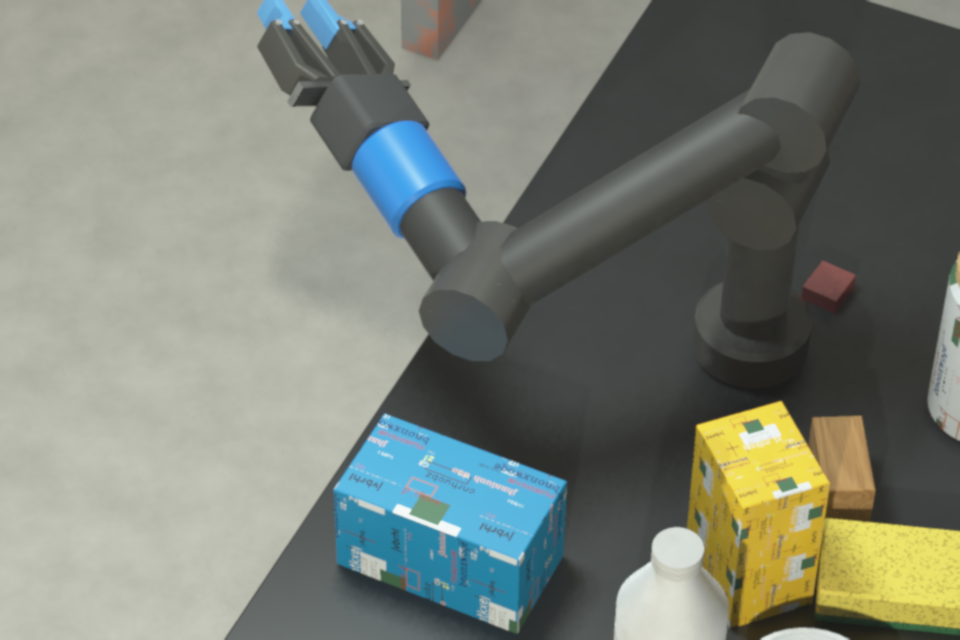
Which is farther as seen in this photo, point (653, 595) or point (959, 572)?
point (959, 572)

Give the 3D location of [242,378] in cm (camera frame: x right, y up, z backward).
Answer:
(-23.9, -5.9, -290.5)

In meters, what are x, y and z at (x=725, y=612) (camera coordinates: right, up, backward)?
(0.146, -0.173, -1.709)

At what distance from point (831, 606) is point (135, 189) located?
1.41 meters

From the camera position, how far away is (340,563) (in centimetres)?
189.6

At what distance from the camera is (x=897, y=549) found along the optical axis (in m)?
1.87

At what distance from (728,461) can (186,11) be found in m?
1.63

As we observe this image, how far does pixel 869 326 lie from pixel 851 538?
222mm

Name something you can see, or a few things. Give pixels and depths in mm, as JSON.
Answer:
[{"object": "box", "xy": [758, 511], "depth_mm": 1781}]

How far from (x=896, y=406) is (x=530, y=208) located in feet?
1.04

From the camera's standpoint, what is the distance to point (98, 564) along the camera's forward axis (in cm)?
274.3

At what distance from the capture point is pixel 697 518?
1.87 m

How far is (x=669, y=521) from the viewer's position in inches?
75.78

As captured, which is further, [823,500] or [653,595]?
[823,500]

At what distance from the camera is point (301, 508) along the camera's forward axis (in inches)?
109.88

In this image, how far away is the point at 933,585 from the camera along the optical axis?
185.1cm

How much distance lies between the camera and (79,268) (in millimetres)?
3008
